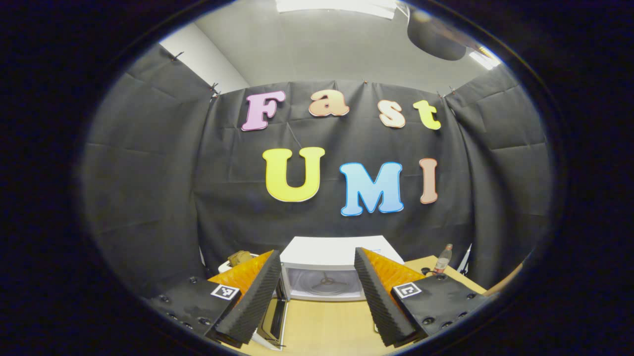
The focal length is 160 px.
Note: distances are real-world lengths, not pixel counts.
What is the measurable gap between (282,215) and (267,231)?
0.137m

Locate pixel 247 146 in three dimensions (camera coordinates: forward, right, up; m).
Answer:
(0.892, -0.434, 0.250)

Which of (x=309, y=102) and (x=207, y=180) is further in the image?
(x=309, y=102)

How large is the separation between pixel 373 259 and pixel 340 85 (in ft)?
3.991

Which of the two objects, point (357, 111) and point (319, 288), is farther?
point (357, 111)

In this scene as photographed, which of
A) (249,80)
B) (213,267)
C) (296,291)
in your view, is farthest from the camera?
(249,80)

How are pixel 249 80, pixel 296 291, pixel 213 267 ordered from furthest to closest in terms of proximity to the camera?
pixel 249 80 > pixel 213 267 > pixel 296 291

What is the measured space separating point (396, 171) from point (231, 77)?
2379 mm

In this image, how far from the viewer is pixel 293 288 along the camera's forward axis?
0.583 metres

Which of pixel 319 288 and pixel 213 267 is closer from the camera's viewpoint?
pixel 319 288

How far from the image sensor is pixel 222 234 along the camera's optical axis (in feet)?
2.608

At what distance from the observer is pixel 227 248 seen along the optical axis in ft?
2.571

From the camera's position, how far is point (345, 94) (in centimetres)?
94.0

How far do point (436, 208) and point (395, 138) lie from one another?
1.966 feet

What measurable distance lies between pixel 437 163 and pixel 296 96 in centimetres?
111.0

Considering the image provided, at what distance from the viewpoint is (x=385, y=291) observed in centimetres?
6.6

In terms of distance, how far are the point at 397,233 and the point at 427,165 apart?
1.746 feet

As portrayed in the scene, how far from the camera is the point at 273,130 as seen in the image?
91.7cm

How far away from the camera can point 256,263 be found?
10.9cm

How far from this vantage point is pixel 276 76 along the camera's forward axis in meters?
1.926

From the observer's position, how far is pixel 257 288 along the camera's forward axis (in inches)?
2.92

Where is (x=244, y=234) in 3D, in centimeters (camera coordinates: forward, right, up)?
(80.7, -42.6, -35.3)

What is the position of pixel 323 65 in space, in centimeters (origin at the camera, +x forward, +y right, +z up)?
(167.3, 9.0, 189.7)
